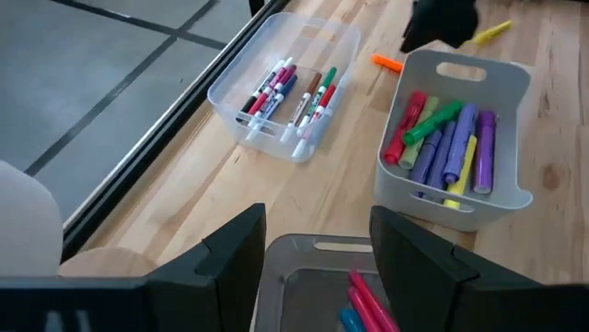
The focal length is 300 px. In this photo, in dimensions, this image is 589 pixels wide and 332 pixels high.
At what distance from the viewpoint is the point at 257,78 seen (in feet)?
1.576

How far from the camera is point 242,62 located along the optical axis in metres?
0.446

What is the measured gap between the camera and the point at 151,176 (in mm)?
405

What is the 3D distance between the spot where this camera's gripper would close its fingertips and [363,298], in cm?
22.1

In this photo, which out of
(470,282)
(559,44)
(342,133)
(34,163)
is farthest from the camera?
(34,163)

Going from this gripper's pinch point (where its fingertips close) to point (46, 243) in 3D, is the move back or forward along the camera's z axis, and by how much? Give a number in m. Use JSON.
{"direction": "forward", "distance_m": 0.054}

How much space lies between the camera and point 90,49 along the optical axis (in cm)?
210.0

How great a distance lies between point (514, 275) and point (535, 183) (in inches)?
14.91

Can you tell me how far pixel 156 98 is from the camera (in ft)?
5.812

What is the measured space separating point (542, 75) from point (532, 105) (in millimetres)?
72

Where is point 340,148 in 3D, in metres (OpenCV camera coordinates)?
(0.059, -0.029, 0.404)

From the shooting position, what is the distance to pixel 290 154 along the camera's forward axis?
38.7 cm

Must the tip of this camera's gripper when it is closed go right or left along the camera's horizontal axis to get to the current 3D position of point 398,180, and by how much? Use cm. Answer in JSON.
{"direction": "right", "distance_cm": 8.9}

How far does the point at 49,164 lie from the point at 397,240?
6.549 feet

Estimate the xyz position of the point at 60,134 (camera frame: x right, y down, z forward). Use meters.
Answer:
(-1.343, -0.200, 1.678)

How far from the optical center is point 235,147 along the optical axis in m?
0.420

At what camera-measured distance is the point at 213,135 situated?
43.4cm

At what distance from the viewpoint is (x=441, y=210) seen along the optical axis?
30.5 cm

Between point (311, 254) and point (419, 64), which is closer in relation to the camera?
point (311, 254)

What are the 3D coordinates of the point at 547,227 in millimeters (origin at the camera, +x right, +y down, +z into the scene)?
(277, 64, 326)

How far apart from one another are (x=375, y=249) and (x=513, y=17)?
2.086 ft

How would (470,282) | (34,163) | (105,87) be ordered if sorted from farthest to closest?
(105,87), (34,163), (470,282)

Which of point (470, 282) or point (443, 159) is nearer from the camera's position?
point (470, 282)

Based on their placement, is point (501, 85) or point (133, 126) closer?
point (501, 85)

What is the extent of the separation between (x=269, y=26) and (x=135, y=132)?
1443mm

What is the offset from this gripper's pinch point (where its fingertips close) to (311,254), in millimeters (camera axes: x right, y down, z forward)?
(5, 65, 186)

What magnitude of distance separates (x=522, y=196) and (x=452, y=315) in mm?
273
